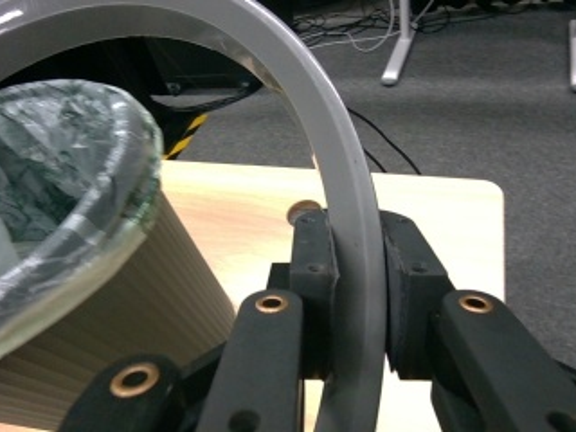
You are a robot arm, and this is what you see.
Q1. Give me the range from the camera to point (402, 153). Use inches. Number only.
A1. 56.5

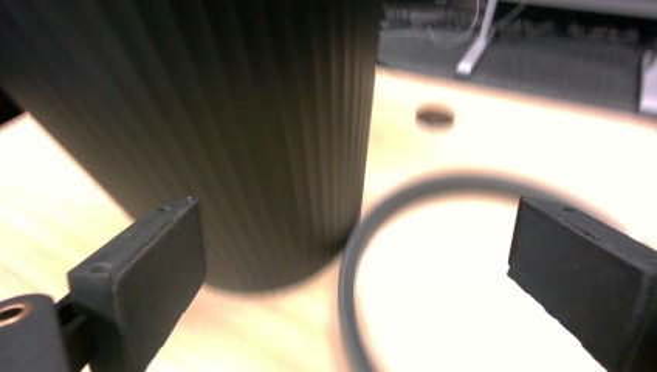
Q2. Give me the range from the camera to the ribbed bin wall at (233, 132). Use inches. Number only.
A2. 5.9

